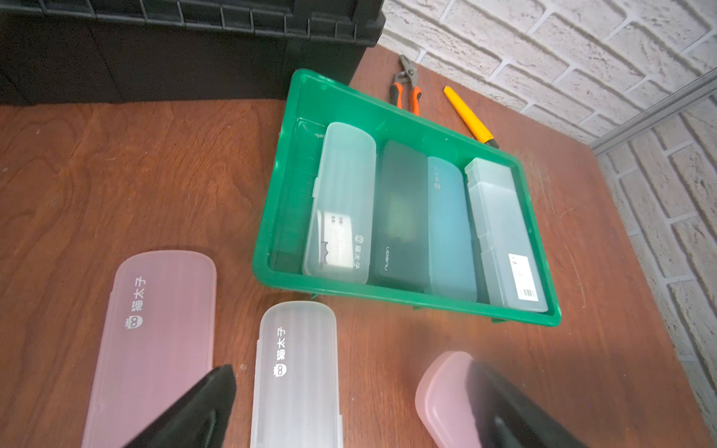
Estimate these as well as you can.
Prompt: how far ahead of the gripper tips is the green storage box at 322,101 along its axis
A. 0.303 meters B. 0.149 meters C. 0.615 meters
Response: A.

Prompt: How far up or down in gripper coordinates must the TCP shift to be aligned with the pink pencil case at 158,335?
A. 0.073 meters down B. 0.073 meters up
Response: A.

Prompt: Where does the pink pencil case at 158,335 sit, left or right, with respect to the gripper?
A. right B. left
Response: B.

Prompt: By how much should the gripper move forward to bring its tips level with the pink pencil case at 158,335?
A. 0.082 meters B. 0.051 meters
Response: A.

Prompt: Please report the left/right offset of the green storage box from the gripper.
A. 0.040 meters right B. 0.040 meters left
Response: B.

